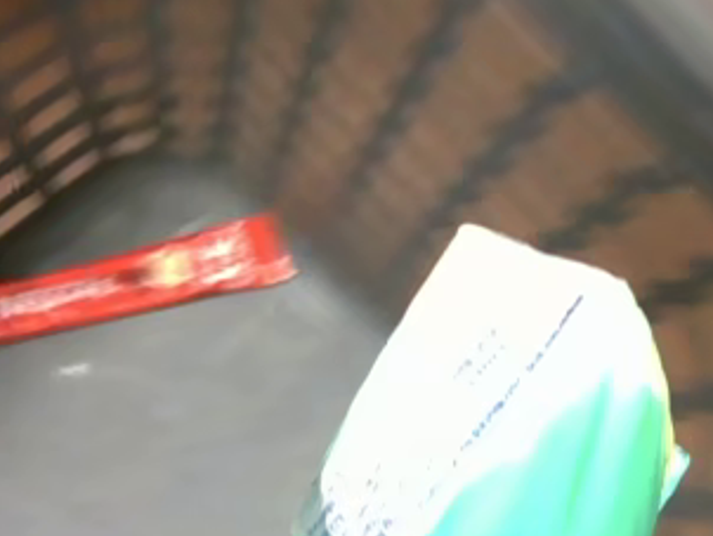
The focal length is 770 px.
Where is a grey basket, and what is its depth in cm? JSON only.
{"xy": [402, 60], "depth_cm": 23.7}
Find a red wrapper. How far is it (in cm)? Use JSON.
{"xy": [230, 258], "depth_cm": 36.2}
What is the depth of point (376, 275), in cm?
35.4
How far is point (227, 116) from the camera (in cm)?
32.8
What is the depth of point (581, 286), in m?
0.073
